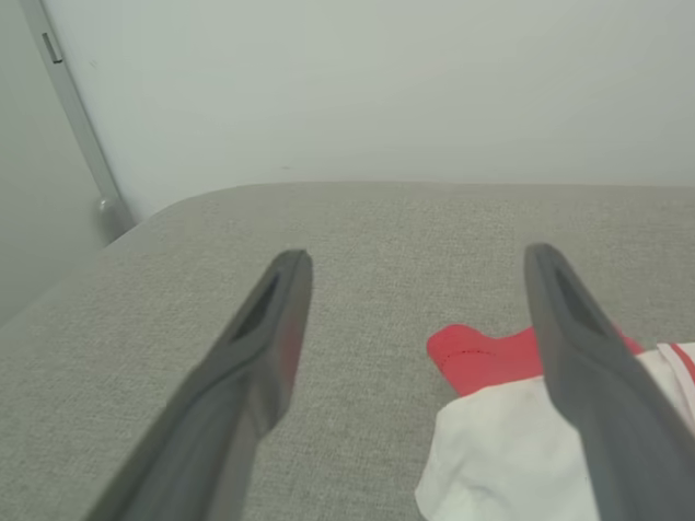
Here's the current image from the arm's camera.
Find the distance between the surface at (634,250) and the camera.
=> Around 304 millimeters.
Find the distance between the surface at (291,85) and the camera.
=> Around 636 millimeters.
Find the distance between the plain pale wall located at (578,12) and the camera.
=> Around 487 millimeters.
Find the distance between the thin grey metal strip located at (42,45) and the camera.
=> Around 686 millimeters.
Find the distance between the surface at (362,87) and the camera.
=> Around 607 millimeters.
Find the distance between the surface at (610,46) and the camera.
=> Around 493 millimeters.
